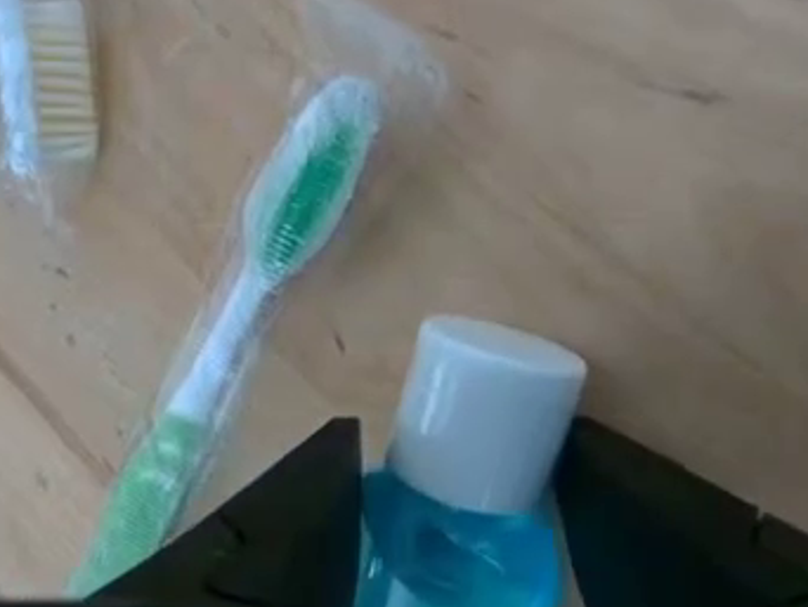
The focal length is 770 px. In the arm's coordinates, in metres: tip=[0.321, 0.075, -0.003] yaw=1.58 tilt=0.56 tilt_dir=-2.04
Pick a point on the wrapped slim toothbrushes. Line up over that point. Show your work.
Wrapped slim toothbrushes: at (218, 348)
Going straight down, the gripper lands at: (461, 446)
Offset right in the picture ≈ -0.046 m
Offset up in the picture ≈ 0.010 m
Picture right, in the arm's axes = (cos(yaw), sin(yaw)) = (cos(1.58), sin(1.58)) = (-0.009, 1.000)
Picture up, in the arm's axes = (-sin(yaw), cos(yaw)) = (-1.000, -0.009)
Move = offset right × picture right + offset up × picture up = -0.046 × (-0.009, 1.000) + 0.010 × (-1.000, -0.009) = (-0.010, -0.046) m
Goal = tip + move = (0.321, 0.075) + (-0.010, -0.046) = (0.311, 0.029) m
Distance to move = √((-0.010)² + (-0.046)²) = 0.047 m
Already lined up (within 0.02 m)? 0.047 ≥ 0.02, so no
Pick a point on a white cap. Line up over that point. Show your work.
White cap: at (487, 416)
Going straight down, the gripper lands at: (461, 446)
Offset right in the picture ≈ 0.011 m
Offset up in the picture ≈ 0.009 m
Picture right, in the arm's axes = (cos(yaw), sin(yaw)) = (cos(1.58), sin(1.58)) = (-0.009, 1.000)
Picture up, in the arm's axes = (-sin(yaw), cos(yaw)) = (-1.000, -0.009)
Move = offset right × picture right + offset up × picture up = 0.011 × (-0.009, 1.000) + 0.009 × (-1.000, -0.009) = (-0.009, 0.011) m
Goal = tip + move = (0.321, 0.075) + (-0.009, 0.011) = (0.312, 0.086) m
Distance to move = √((-0.009)² + 0.011²) = 0.014 m
Already lined up (within 0.02 m)? 0.014 < 0.02, so yes
